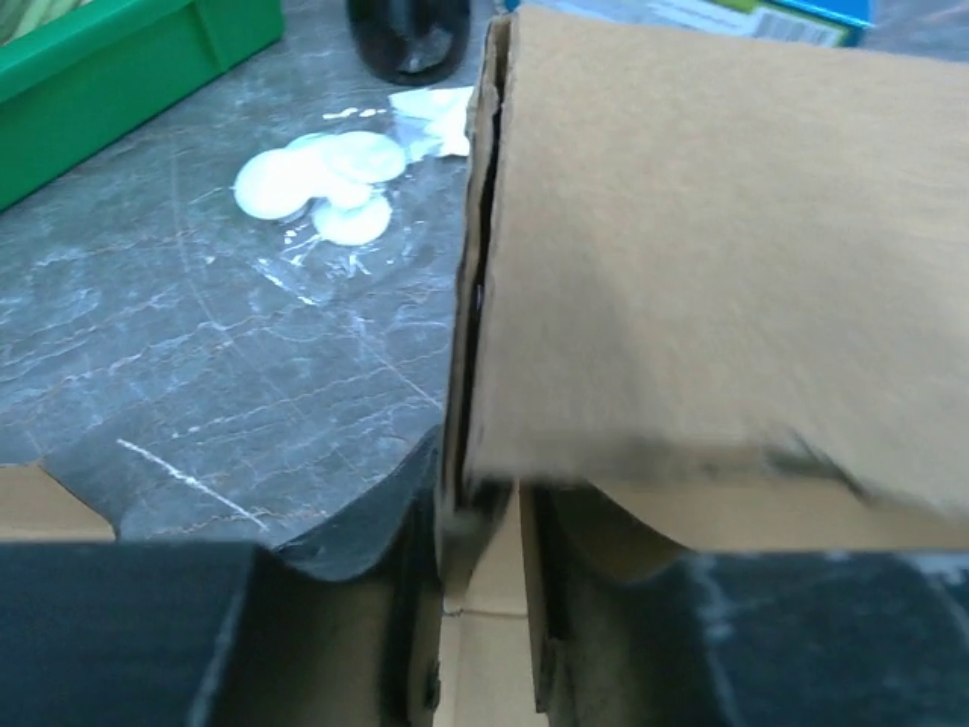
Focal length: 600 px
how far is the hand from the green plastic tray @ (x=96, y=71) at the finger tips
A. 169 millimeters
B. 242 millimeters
B
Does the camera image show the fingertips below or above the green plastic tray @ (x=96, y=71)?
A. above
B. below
B
